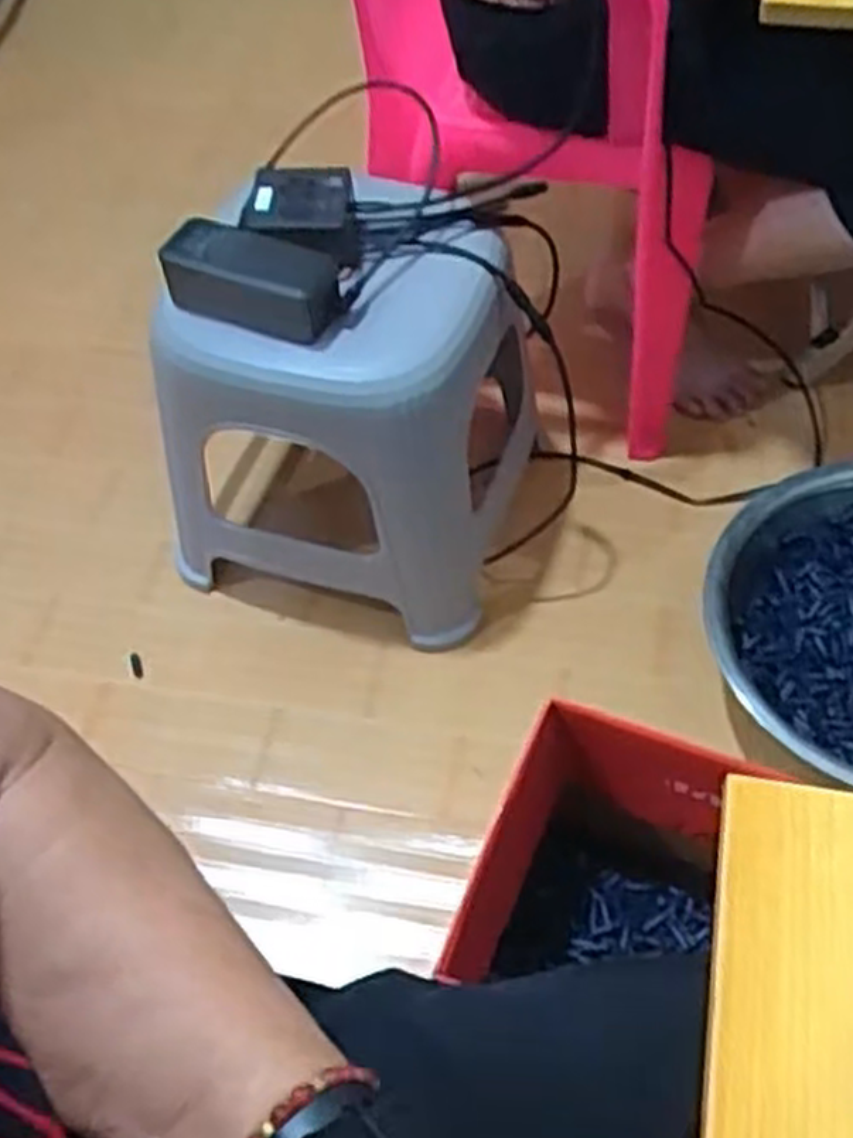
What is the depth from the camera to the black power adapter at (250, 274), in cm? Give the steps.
Opposite edges: (158, 253), (341, 308)
Physical size across the view ≈ 14.4 cm
Size in pixels = √((341 − 158)² + (308 − 253)²) = 191 px
Focal length ≈ 1120 px
Depth = focal length × physical size / size in pixels = 1120 × 14.4 / 191 = 84.4 cm
